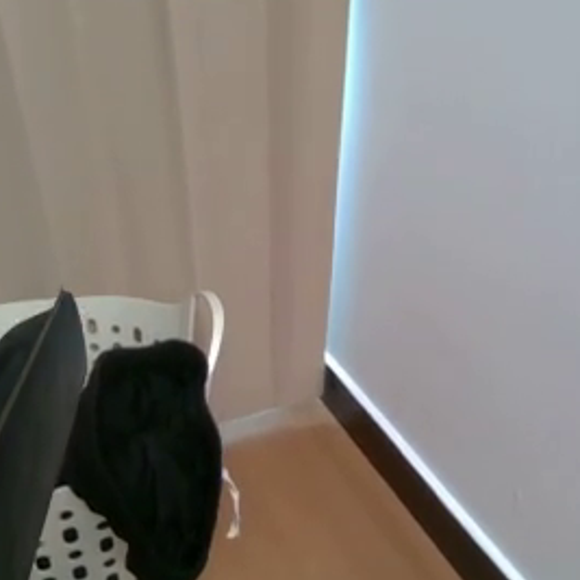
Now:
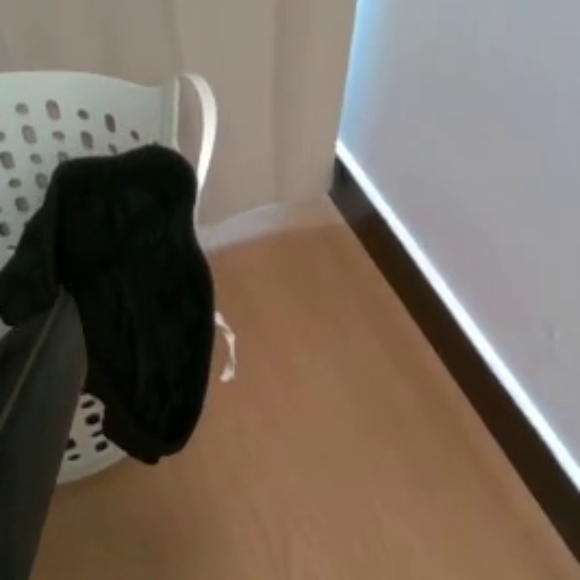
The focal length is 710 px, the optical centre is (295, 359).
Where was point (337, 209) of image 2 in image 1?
[329, 410]
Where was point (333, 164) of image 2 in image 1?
[323, 371]
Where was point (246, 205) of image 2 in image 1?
[250, 409]
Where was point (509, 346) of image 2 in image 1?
[482, 512]
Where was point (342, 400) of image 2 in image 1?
[337, 574]
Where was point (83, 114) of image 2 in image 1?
[116, 328]
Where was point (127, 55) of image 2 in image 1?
[153, 284]
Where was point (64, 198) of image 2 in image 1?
[104, 380]
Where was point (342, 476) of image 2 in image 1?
out of view
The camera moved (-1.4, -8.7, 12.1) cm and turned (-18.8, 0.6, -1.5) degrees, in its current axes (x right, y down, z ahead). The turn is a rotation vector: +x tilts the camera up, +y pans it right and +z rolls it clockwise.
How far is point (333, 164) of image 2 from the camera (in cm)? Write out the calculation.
In image 1: (323, 371)
Lens distortion: small
Corrected for the turn = (323, 371) rotated by (18.8, -0.6, 1.5) degrees = (320, 131)
Parallax in y = 131 - 164 = -33 px
Pixels from centre = 131 - 359 = -228 px
Depth = (focal length * move down - pixels from centre * move ahead) / parallax = (710 * (-8.7) - (-228) * 12.1) / (-33) = (-6177 - (-2758.8)) / (-33) = -3418.2 / (-33) = 103.6 cm
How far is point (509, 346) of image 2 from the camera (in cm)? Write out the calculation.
In image 1: (482, 512)
Lens distortion: small
Corrected for the turn = (482, 512) rotated by (18.8, -0.6, 1.5) degrees = (470, 281)
Parallax in y = 281 - 346 = -65 px
Pixels from centre = 281 - 359 = -78 px
Depth = (focal length * move down - pixels from centre * move ahead) / parallax = (710 * (-8.7) - (-78) * 12.1) / (-65) = (-6177 - (-943.8)) / (-65) = -5233.2 / (-65) = 80.5 cm
